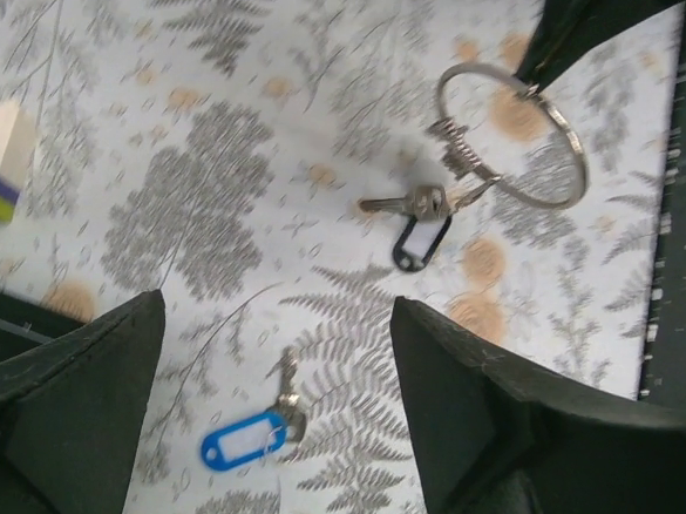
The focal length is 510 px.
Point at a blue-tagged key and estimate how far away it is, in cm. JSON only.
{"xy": [240, 443], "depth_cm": 27.8}
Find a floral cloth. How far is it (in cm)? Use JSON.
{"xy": [223, 81], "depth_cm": 31.2}
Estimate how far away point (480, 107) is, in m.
0.33
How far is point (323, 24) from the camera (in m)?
0.33
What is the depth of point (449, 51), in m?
0.34
